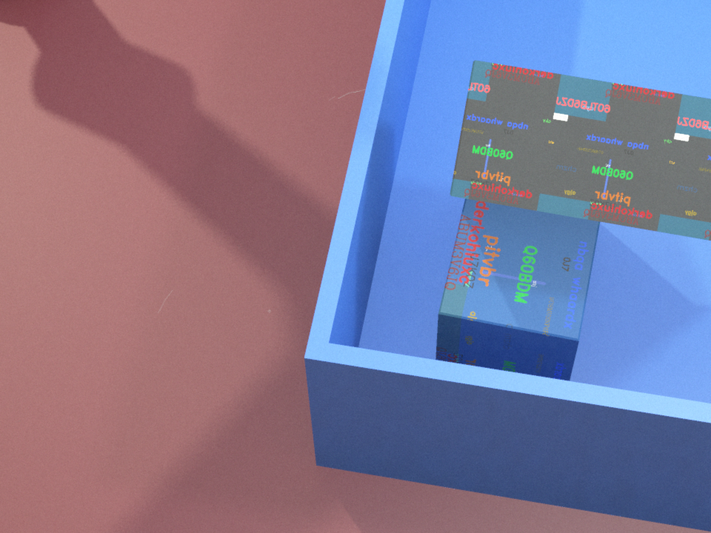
From the camera, how far is point (365, 150) (metres)?
Answer: 0.699 m
What distance is point (426, 260) from the camera at (metres)?
Answer: 0.804 m
Of point (368, 2) and point (676, 520), which lies nearer to the camera?
Answer: Point (676, 520)
